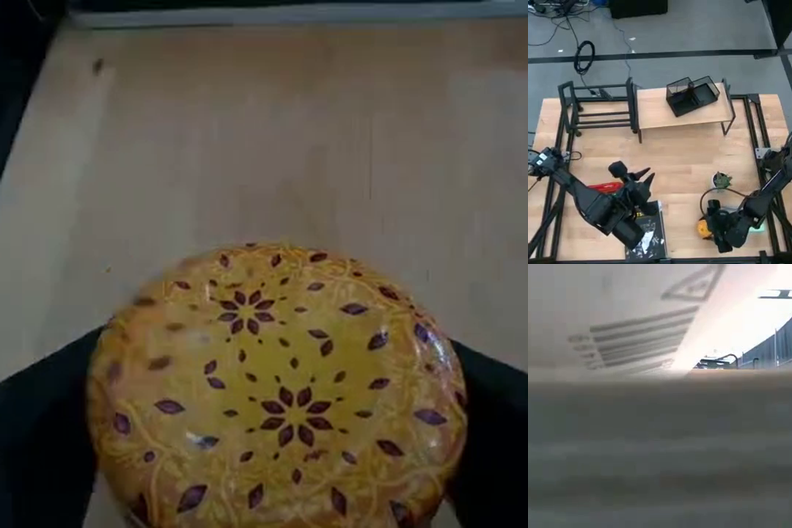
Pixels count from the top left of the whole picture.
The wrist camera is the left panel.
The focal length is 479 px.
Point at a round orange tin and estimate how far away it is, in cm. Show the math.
Location: (276, 384)
Edge pixels: (87, 385), (465, 385)
Apparent span = 465 - 87 = 378 px
True span ≈ 5.8 cm
Depth = focal length × true span / apparent span = 479 × 5.8 / 378 = 7.3 cm
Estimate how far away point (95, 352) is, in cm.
8.0
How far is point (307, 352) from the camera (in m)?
0.073
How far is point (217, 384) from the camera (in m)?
0.071
